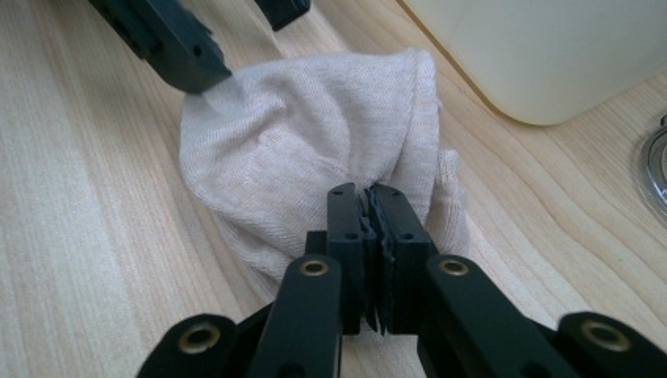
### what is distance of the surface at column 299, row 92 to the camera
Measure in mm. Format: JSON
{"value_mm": 99}

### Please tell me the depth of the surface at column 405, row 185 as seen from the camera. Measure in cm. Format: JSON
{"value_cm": 9.2}

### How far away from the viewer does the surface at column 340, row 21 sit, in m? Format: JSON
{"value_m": 0.166}

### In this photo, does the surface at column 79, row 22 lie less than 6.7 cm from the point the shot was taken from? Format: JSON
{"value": false}

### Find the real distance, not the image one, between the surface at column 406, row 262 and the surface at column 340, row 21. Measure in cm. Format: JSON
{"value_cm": 13.7}

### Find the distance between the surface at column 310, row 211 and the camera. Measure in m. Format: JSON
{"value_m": 0.091}

